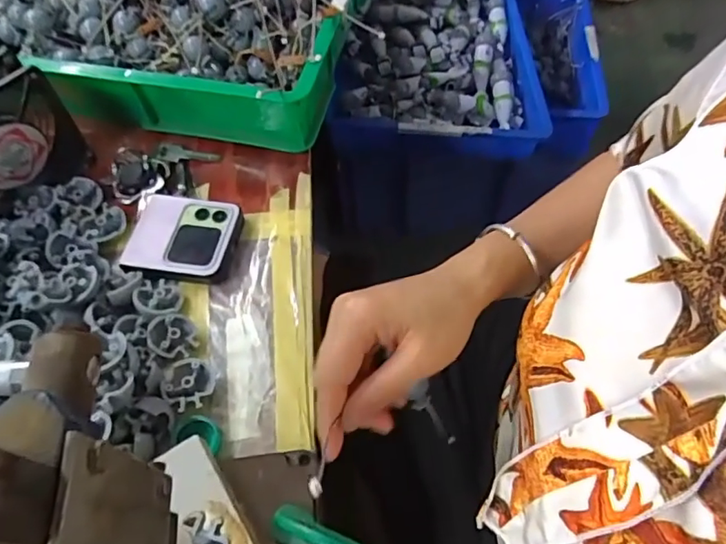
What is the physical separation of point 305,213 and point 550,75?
3.144ft

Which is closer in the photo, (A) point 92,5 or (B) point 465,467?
(B) point 465,467

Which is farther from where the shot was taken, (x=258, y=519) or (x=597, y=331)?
(x=258, y=519)

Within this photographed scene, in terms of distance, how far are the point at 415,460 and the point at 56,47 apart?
0.54 m

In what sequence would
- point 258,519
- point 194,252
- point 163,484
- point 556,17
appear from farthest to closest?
1. point 556,17
2. point 194,252
3. point 258,519
4. point 163,484

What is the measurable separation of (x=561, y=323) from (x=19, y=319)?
1.285 ft

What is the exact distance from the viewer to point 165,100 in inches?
20.74

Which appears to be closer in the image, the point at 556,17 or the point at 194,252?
the point at 194,252

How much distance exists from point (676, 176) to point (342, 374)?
202 millimetres

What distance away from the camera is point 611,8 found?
7.273 feet

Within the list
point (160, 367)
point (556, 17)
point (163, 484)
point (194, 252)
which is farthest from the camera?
point (556, 17)

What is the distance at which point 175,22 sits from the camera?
561mm

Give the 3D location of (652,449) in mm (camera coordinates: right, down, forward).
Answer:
(125, 76, 232)

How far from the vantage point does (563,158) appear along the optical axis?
3.578 ft

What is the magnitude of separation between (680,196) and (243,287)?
1.131 ft

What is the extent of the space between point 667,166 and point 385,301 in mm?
166

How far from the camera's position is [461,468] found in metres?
0.47

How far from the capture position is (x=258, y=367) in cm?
44.2

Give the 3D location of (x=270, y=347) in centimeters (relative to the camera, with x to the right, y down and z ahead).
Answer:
(-7.5, 6.1, 45.1)

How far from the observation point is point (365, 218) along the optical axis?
1.13 metres

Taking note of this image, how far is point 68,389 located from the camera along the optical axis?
0.24 m

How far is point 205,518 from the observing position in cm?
33.9

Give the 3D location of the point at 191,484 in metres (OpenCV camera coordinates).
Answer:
(-0.105, 0.130, 0.349)
